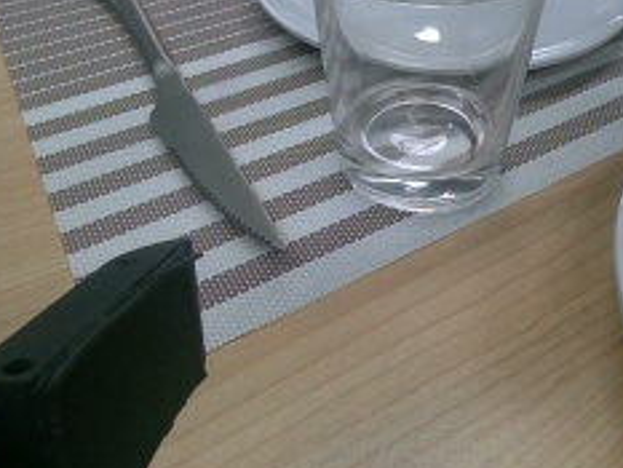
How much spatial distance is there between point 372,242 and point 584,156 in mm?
95

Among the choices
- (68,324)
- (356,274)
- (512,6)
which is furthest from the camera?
(356,274)

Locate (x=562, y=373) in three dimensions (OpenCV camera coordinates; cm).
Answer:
(7.4, 4.1, 16.2)

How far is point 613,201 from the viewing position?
0.665ft

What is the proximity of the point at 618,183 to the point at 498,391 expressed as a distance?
0.338ft

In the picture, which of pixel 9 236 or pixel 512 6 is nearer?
pixel 512 6

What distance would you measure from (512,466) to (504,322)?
44 millimetres

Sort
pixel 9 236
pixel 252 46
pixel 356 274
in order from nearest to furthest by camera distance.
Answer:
pixel 356 274, pixel 9 236, pixel 252 46

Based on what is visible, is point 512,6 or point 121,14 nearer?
point 512,6

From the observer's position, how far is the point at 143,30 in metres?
0.29

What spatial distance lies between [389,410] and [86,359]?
4.39 inches

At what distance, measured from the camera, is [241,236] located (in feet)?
0.69

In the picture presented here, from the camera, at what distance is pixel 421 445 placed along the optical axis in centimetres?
15.5

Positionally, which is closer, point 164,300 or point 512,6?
point 164,300

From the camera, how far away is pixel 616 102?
0.24 metres

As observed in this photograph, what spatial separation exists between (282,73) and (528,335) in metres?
0.17

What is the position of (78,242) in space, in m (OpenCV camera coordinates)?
(-0.079, 0.003, 0.215)

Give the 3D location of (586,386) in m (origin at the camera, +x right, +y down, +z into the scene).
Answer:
(0.080, 0.045, 0.159)

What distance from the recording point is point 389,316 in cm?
18.1

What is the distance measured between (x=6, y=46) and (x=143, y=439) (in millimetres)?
281

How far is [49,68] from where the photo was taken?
28.7 centimetres

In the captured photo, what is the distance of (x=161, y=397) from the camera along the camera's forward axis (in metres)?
0.08

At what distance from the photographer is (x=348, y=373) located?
17.1 cm
